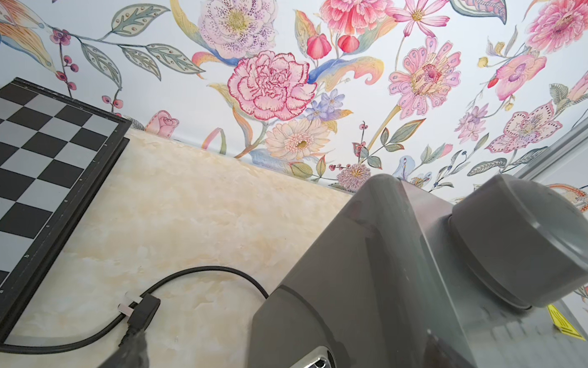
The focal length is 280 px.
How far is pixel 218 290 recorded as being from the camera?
1.220ft

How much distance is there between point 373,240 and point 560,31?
66.0cm

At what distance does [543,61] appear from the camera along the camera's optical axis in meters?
0.585

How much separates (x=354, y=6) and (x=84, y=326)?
53.4 cm

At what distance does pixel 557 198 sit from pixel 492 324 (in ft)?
0.277

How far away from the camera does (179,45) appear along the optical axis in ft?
1.457

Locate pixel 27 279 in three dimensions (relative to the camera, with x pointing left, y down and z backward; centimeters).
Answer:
(25.0, 8.3, -25.2)

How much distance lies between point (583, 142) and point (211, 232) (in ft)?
3.026

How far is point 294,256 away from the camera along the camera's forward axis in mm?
480

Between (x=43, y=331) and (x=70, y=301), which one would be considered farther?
(x=70, y=301)

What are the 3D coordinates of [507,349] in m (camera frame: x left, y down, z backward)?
(-0.107, 0.078, -0.141)

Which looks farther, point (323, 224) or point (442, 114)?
point (442, 114)

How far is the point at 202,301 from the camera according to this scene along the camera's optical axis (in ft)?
1.156

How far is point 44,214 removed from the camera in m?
0.294

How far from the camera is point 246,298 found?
385 mm

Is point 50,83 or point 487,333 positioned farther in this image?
point 50,83

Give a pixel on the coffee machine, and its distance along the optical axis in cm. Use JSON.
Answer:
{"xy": [388, 296], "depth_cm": 14.5}

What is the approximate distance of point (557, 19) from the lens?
0.532m
